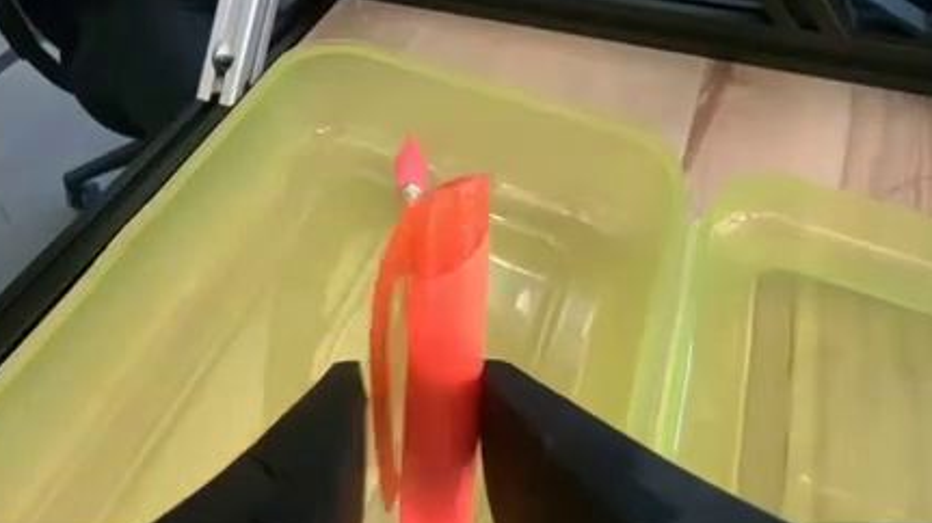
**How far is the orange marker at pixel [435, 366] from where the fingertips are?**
My estimate: 1.4 cm.

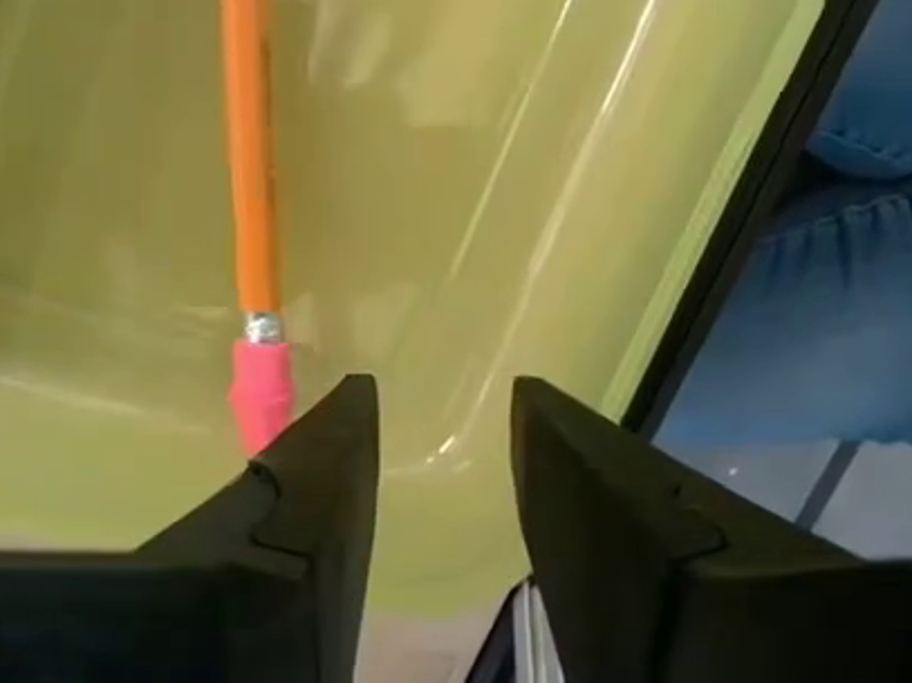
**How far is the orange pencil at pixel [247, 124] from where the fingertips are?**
My estimate: 6.5 cm.

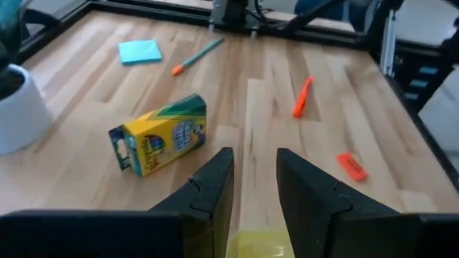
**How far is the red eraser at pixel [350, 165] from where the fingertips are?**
My estimate: 32.1 cm.

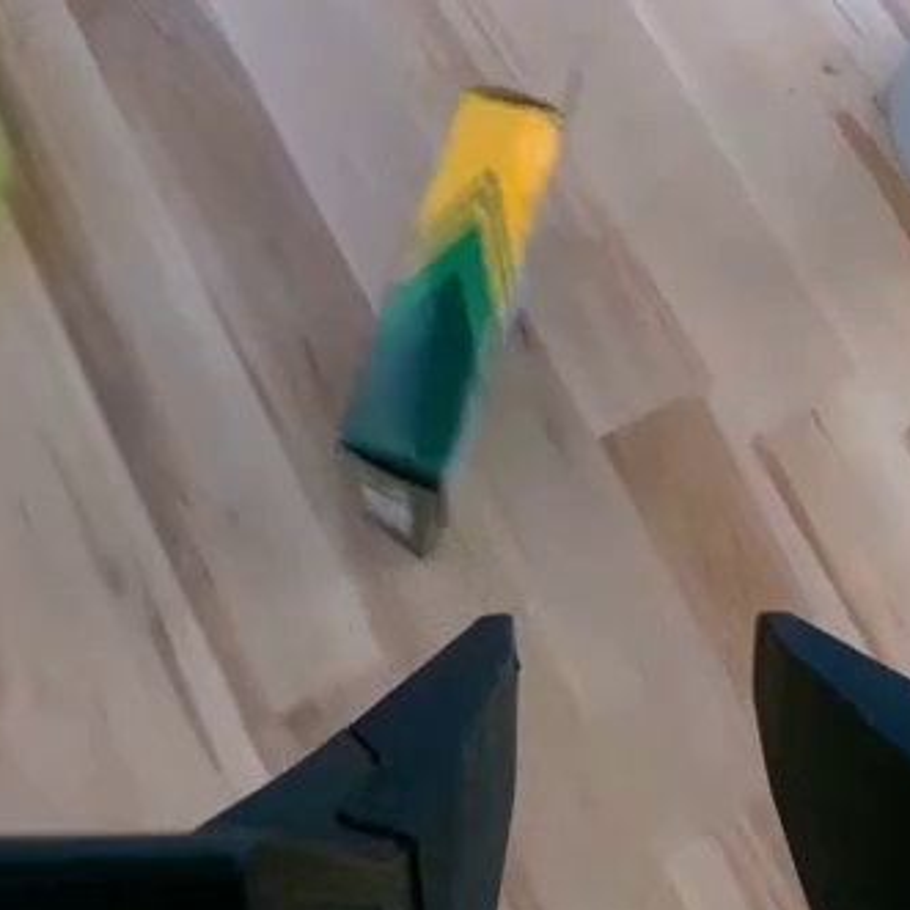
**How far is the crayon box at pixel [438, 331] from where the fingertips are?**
My estimate: 11.9 cm.

